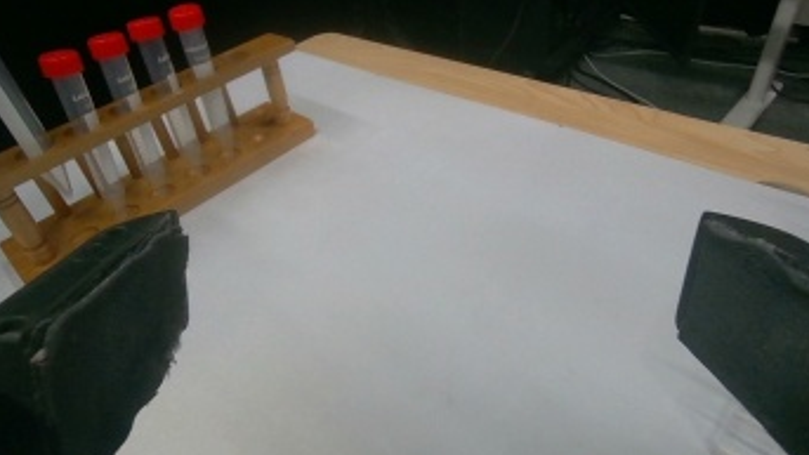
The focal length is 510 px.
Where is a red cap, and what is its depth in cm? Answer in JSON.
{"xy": [62, 64], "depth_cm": 29.6}
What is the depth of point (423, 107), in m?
0.463
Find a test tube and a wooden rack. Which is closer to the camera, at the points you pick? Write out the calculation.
Test tube: at (187, 17), depth: about 33.5 cm
Wooden rack: at (270, 126), depth: about 44.3 cm
Compare the depths: 33.5 < 44.3
Closer: test tube
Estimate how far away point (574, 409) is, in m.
0.229
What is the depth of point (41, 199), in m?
0.421
